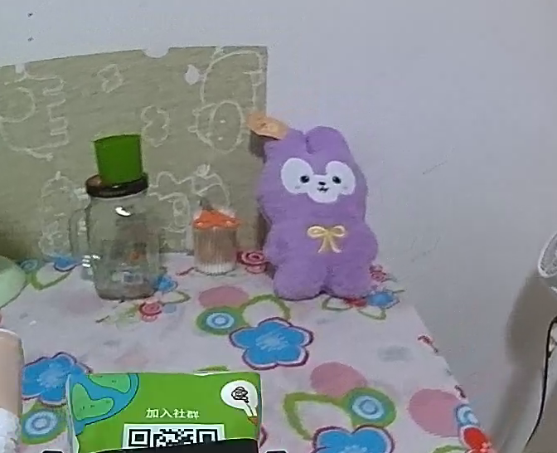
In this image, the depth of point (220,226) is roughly 23.8 inches.
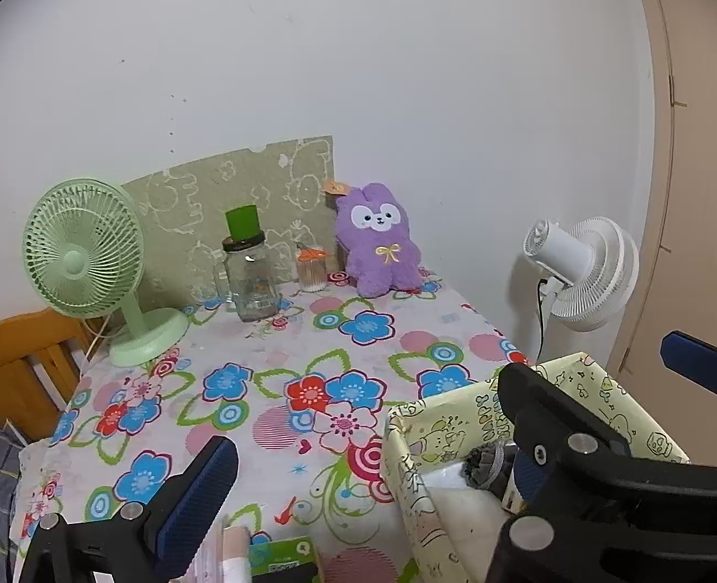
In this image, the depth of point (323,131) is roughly 23.5 inches.
